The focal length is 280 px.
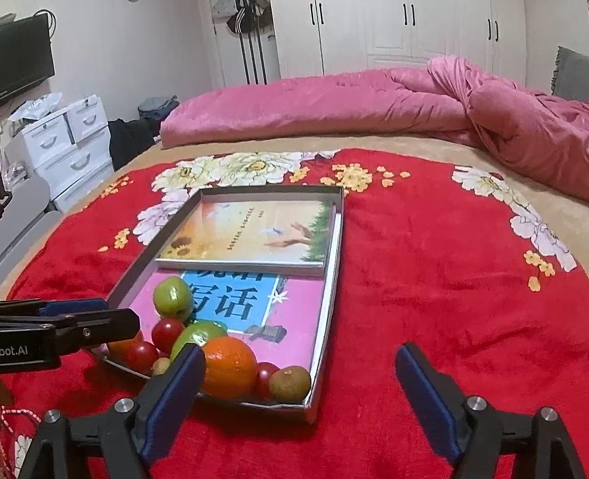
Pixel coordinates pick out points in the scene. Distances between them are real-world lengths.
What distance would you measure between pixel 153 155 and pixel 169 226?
0.58m

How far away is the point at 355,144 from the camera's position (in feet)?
2.05

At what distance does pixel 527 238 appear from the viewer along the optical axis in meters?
0.27

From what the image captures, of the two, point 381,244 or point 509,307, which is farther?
point 381,244

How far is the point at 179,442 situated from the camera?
0.511 feet

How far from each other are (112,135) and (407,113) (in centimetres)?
156.4

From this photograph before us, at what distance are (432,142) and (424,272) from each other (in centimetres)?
49.8

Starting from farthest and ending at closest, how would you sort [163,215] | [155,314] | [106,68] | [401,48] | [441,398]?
1. [401,48]
2. [106,68]
3. [163,215]
4. [155,314]
5. [441,398]

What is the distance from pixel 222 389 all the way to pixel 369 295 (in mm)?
158

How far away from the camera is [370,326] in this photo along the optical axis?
222 mm

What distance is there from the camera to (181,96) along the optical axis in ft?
8.13

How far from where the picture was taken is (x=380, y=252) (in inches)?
11.62

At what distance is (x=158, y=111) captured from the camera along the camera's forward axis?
74.35 inches

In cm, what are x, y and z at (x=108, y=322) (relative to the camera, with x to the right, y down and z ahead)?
(-10.8, 4.4, 13.1)

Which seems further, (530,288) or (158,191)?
(158,191)

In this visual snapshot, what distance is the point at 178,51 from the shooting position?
227.2 cm

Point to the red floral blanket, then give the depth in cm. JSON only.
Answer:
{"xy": [443, 297], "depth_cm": 23.2}

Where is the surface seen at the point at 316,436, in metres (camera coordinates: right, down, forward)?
(0.014, 0.131, 0.155)
